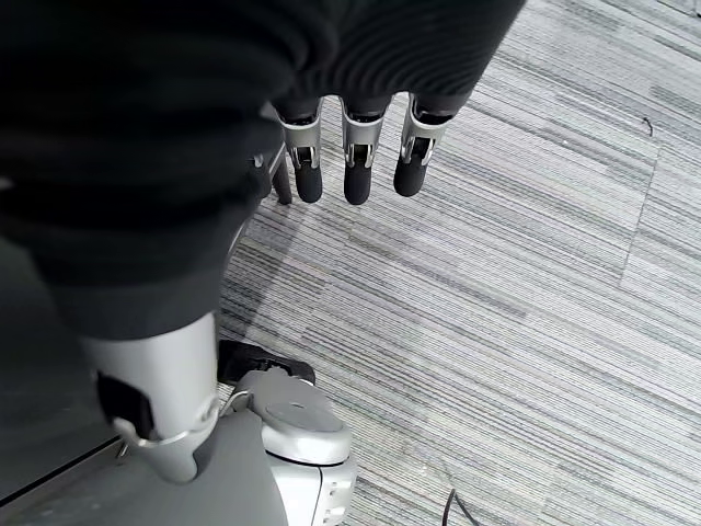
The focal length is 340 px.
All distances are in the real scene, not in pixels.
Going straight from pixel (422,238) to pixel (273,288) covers 0.27 m.
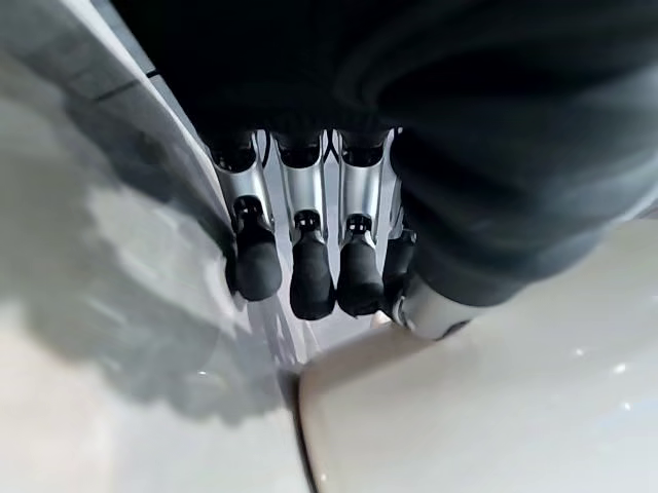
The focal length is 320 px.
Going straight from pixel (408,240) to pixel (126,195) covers 0.10 m.
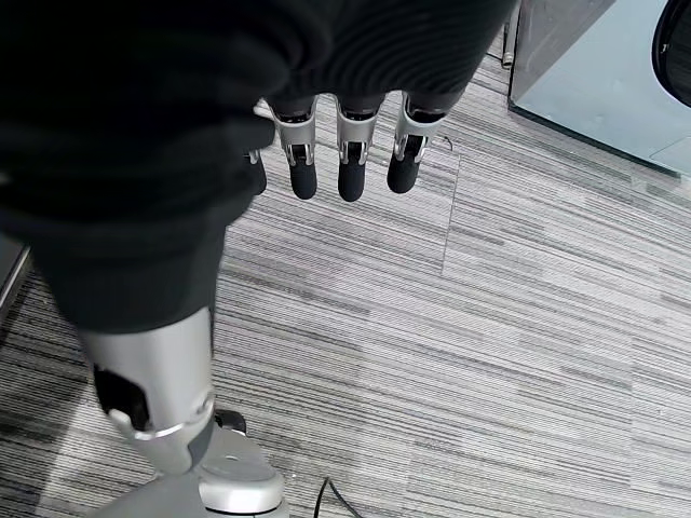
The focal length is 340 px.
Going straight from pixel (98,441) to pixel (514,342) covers 0.75 m.
